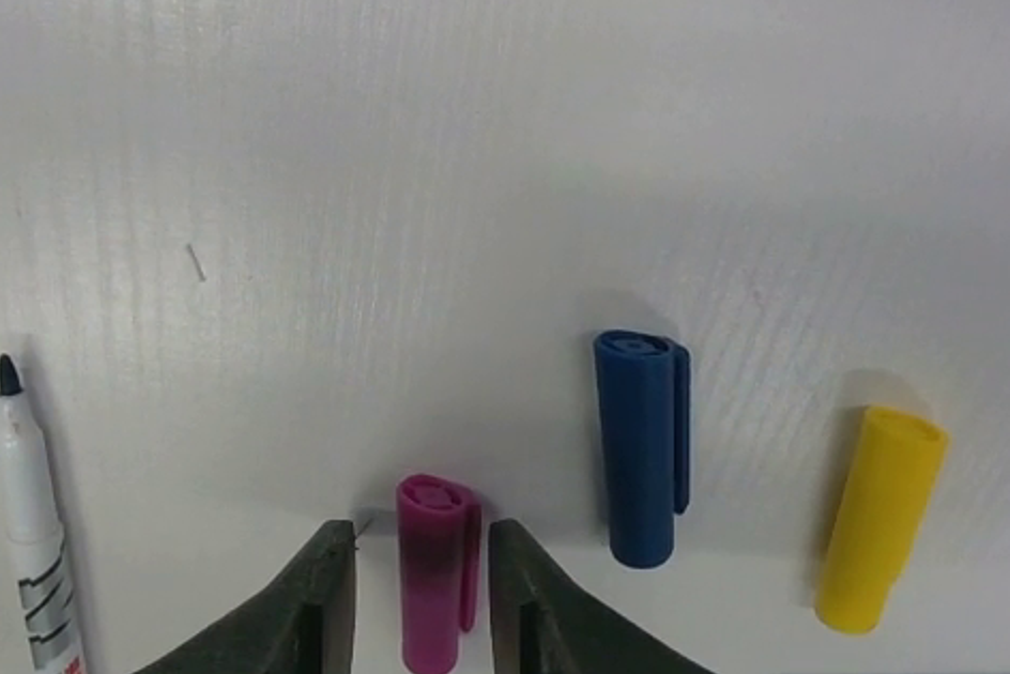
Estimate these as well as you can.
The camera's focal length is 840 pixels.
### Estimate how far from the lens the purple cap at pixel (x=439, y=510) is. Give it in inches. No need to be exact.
Around 6 inches.

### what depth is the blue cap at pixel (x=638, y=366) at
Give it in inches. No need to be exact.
Around 5 inches.

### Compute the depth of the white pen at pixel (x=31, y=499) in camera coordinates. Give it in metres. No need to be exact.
Around 0.15 metres.

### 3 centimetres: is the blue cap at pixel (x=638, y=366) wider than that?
No.

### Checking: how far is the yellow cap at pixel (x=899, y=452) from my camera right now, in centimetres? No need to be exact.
Around 13 centimetres.

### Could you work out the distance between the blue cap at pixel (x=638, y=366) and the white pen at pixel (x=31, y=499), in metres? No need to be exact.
Around 0.11 metres.

